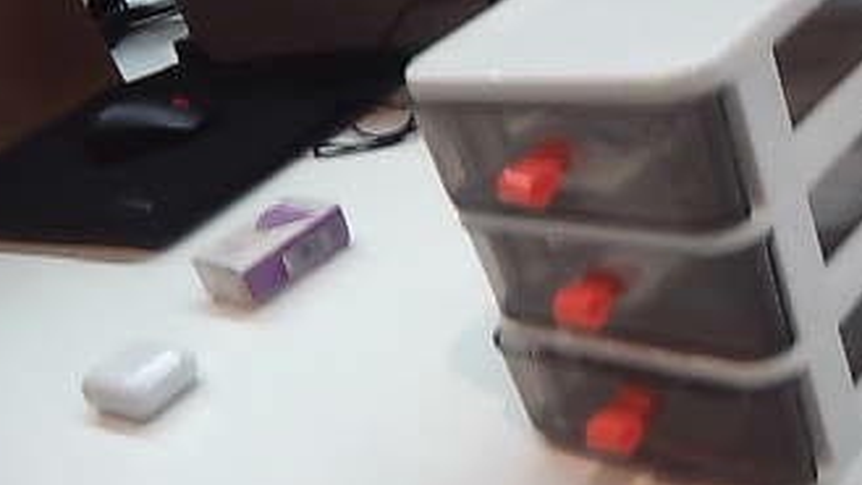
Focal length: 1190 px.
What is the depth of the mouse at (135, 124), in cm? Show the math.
Physical size ≈ 9.5 cm
Edge pixels: (90, 138), (208, 104)
Size in the image = √((208 - 90)² + (138 - 104)²) = 123 px
Distance = focal length · physical size / size in the image = 1190 · 9.5 / 123 = 91.9 cm
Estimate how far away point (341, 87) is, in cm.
92.5
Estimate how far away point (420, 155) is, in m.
0.807
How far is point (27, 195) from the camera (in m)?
0.920
